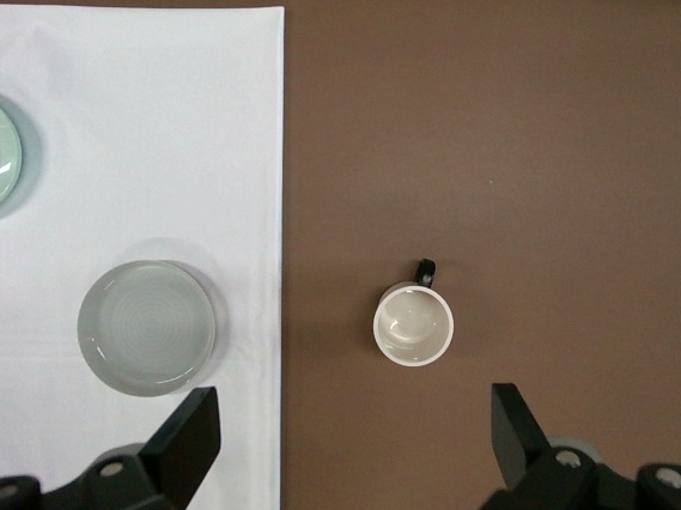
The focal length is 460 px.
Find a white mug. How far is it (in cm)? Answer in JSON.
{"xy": [413, 325], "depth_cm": 63.3}
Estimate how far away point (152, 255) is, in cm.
63.8
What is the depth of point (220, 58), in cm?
63.8
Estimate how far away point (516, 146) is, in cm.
63.5
